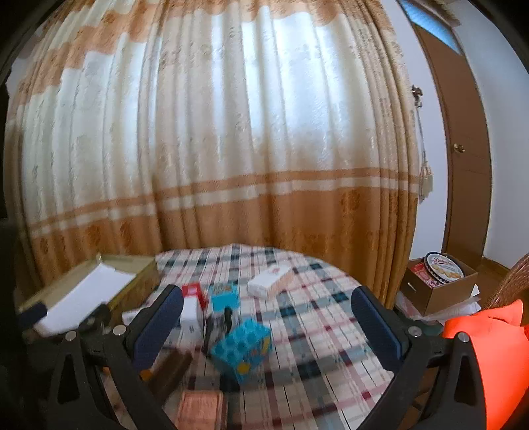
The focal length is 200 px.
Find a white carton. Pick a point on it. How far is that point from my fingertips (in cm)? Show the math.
Where the fingertips would meet: pixel (268, 283), depth ≈ 12.9 cm
White carton: pixel (269, 281), depth ≈ 31.5 cm
Ahead = object depth − fingertip depth = 31.5 − 12.9 = 18.6 cm
Right of the fingertips ≈ 0.4 cm
Down from the fingertips ≈ 4.9 cm
Total distance = √(ahead² + right² + down²) = √(18.6² + 0.4² + 4.9²) = 19.2 cm
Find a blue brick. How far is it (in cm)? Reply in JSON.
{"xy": [241, 347], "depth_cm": 17.1}
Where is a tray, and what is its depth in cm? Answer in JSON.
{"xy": [139, 275], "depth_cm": 29.9}
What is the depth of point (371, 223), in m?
0.629
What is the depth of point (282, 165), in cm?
55.3
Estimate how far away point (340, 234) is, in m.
0.714
